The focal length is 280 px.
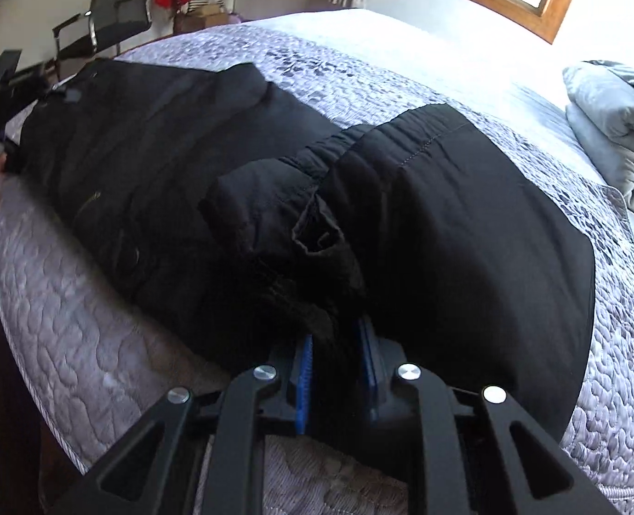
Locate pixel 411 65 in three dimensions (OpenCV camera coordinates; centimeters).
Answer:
(25.6, -54.0, 62.5)

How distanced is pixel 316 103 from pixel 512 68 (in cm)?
183.2

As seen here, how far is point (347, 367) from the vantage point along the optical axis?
0.108 meters

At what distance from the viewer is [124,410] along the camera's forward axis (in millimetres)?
124

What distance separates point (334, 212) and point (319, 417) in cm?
9.5

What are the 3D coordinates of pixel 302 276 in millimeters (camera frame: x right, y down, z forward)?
(-6, 8, 112)

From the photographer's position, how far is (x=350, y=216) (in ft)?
0.364

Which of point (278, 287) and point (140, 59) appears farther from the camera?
point (140, 59)

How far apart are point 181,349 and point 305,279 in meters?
0.105

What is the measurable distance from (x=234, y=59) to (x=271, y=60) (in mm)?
72

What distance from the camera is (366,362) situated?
80 mm

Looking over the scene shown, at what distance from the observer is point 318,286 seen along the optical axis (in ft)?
0.366

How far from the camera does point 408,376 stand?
72 mm

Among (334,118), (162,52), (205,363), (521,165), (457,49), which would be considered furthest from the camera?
(457,49)

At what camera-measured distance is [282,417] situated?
0.208ft

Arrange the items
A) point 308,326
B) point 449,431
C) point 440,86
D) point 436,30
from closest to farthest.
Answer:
point 449,431 < point 308,326 < point 440,86 < point 436,30

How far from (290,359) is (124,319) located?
0.142m

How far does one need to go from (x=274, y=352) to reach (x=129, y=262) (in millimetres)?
127

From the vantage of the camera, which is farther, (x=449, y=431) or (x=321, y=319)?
(x=321, y=319)

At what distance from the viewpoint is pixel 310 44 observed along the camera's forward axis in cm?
57.9

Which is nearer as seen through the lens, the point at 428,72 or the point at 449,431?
the point at 449,431

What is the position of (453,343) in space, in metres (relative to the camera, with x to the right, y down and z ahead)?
(0.051, 0.033, 0.095)

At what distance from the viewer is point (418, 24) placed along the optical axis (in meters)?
1.338
